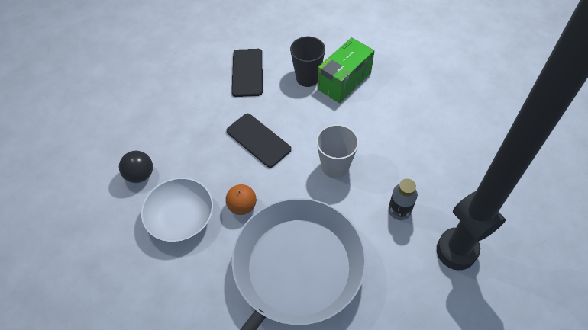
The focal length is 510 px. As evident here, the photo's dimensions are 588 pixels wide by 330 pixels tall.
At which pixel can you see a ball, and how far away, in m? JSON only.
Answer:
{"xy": [135, 167], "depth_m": 1.005}

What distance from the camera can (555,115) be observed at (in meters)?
0.57

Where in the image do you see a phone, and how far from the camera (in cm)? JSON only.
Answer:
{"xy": [259, 140], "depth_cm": 109.7}

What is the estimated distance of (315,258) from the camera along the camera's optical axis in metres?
0.95

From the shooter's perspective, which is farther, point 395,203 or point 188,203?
point 188,203

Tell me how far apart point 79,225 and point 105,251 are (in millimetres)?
82

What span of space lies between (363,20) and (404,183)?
54.7 cm

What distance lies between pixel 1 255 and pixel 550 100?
0.97m

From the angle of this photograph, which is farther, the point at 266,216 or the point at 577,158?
the point at 577,158

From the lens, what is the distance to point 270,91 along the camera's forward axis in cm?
118.1

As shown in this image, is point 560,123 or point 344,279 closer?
point 344,279

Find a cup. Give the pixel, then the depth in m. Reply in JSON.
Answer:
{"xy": [307, 52], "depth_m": 1.170}

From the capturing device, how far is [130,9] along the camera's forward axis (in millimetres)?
1343

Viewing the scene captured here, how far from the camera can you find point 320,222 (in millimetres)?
990

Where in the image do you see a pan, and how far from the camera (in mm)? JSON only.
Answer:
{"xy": [296, 264], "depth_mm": 949}

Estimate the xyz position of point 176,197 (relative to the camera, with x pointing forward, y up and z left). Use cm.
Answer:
(102.8, -6.6, 23.8)

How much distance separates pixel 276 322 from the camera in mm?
898

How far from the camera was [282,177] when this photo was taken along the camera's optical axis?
3.465 ft

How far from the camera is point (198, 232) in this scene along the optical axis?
37.64 inches

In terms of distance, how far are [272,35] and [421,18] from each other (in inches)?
15.13

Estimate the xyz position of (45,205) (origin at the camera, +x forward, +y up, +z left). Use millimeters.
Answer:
(1032, -82, 504)
